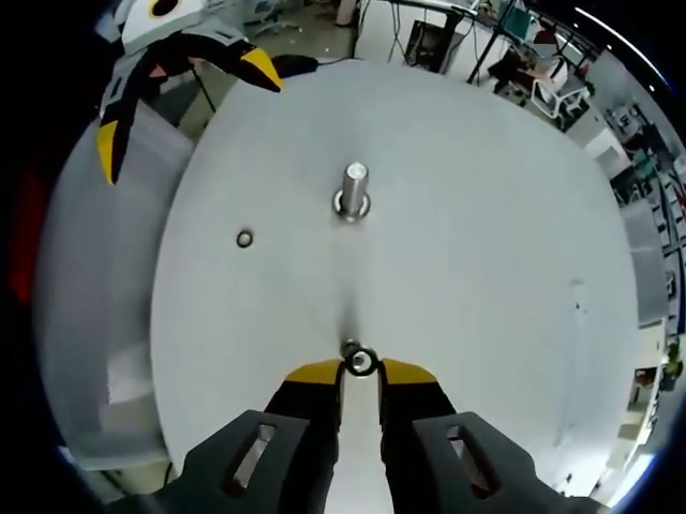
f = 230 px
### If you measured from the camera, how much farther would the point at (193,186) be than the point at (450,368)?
3.1 cm.

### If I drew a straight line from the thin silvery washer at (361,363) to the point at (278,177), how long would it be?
20.7 cm.

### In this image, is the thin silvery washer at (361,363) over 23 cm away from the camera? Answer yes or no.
No.

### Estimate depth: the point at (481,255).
22.6 cm.

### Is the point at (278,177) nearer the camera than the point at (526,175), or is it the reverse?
The point at (278,177).

